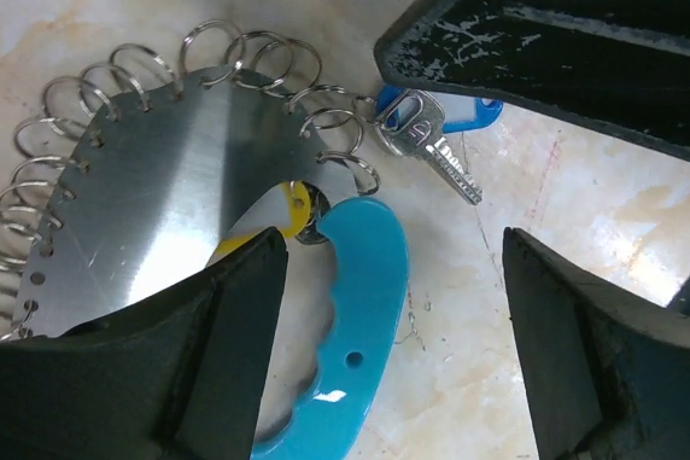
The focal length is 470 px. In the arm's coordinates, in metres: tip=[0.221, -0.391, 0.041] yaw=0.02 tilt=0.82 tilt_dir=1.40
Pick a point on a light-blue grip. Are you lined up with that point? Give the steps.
Light-blue grip: at (366, 233)
Where the gripper would land if it went straight down: (386, 232)
Error right in the picture ≈ -0.007 m
Error up in the picture ≈ -0.001 m
Picture right, in the arm's axes = (cos(yaw), sin(yaw)) = (cos(0.02), sin(0.02)) = (1.000, 0.020)
Picture up, in the arm's axes = (-sin(yaw), cos(yaw)) = (-0.020, 1.000)
Move = error right * picture right + error up * picture up = -0.007 * (1.000, 0.020) + (-0.001) * (-0.020, 1.000) = (-0.007, -0.001) m
New position = tip + move = (0.221, -0.391) + (-0.007, -0.001) = (0.214, -0.392) m
Length of the move = sqrt((-0.007)^2 + (-0.001)^2) = 0.007 m
Lined up (within 0.02 m)? 0.007 < 0.02, so yes
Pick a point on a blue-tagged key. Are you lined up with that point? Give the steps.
Blue-tagged key: at (467, 112)
Where the gripper would land if it went straight down: (386, 232)
Error right in the picture ≈ 0.033 m
Error up in the picture ≈ 0.042 m
Picture right, in the arm's axes = (cos(yaw), sin(yaw)) = (cos(0.02), sin(0.02)) = (1.000, 0.020)
Picture up, in the arm's axes = (-sin(yaw), cos(yaw)) = (-0.020, 1.000)
Move = error right * picture right + error up * picture up = 0.033 * (1.000, 0.020) + 0.042 * (-0.020, 1.000) = (0.032, 0.043) m
New position = tip + move = (0.221, -0.391) + (0.032, 0.043) = (0.253, -0.348) m
Length of the move = sqrt(0.032^2 + 0.043^2) = 0.054 m
Lined up (within 0.02 m)? 0.054 >= 0.02, so no
